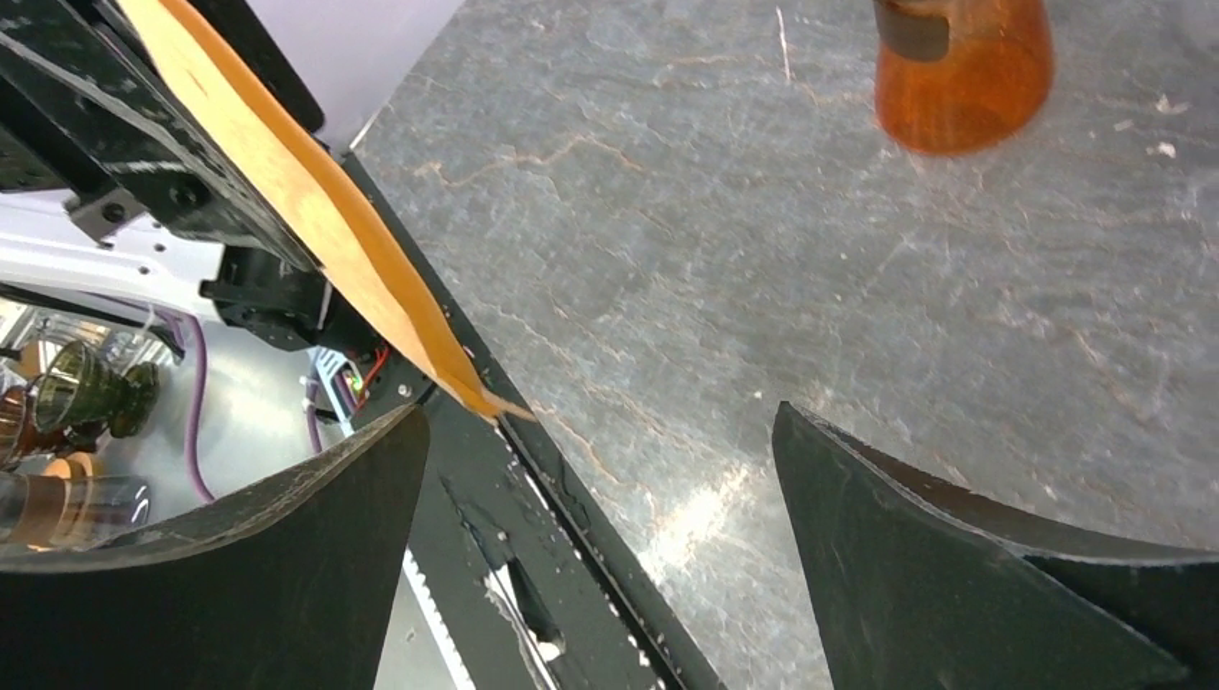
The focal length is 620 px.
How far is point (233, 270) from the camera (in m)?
0.43
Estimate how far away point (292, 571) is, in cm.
8.5
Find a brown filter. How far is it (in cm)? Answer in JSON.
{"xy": [966, 49], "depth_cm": 28.9}
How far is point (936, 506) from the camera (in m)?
0.09
